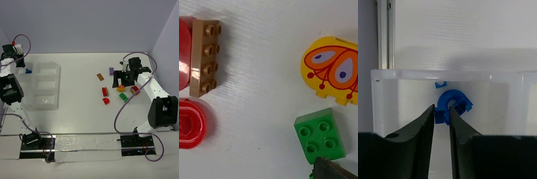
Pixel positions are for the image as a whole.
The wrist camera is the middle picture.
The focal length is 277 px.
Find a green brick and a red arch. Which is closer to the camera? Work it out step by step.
Green brick: at (321, 135), depth ≈ 23.1 cm
Red arch: at (187, 123), depth ≈ 27.3 cm
Comparison: 23.1 < 27.3
Closer: green brick
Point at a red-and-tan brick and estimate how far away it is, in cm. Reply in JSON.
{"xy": [196, 56], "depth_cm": 22.5}
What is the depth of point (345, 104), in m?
0.209
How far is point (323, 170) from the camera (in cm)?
12.9
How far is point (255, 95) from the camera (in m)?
0.255
